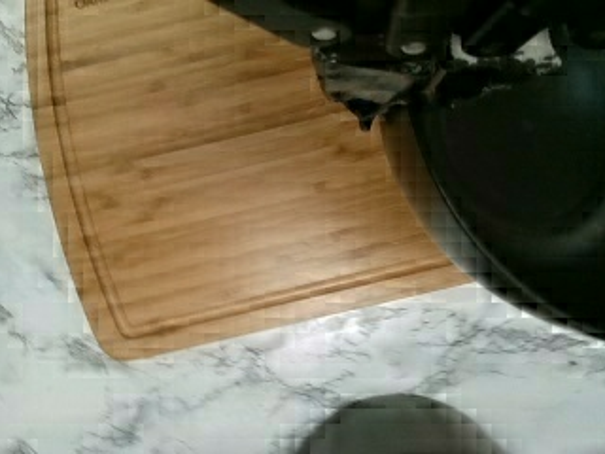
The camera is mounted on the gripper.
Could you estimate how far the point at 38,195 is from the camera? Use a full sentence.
Measured from the camera, the point at 38,195 is 41.9 centimeters away.
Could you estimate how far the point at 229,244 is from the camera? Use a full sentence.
Measured from the camera, the point at 229,244 is 40.3 centimeters away.
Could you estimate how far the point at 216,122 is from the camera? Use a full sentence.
Measured from the camera, the point at 216,122 is 40.5 centimeters away.
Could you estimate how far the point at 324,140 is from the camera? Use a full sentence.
Measured from the camera, the point at 324,140 is 40.6 centimeters away.
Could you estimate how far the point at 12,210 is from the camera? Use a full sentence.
Measured from the camera, the point at 12,210 is 41.9 centimeters away.
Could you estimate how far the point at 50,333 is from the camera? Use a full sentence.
Measured from the camera, the point at 50,333 is 41.6 centimeters away.
